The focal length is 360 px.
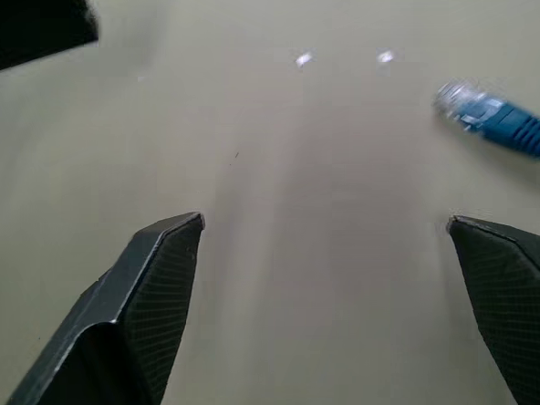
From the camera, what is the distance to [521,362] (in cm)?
6.9

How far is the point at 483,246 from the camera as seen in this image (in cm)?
8.4

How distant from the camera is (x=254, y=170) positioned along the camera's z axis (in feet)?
0.467

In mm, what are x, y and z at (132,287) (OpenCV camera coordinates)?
(-24, 15, 62)

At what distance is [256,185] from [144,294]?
0.264 feet

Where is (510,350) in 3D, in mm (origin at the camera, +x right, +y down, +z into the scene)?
(49, 30, 72)

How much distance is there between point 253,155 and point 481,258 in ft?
0.294

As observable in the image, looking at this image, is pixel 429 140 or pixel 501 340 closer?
pixel 501 340

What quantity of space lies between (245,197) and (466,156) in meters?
0.080

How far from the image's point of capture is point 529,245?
0.073 meters

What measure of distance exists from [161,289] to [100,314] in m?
0.014

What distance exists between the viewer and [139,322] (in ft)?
0.204

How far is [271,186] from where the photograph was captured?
0.137 meters

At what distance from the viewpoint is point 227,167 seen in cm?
14.7

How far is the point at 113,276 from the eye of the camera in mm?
67

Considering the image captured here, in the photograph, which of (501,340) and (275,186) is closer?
(501,340)

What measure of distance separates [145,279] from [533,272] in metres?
0.072

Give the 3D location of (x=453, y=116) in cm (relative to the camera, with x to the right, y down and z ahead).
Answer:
(6.7, -3.1, 13.0)

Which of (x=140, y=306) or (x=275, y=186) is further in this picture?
(x=275, y=186)

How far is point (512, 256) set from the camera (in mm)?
73

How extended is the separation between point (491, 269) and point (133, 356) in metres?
0.076
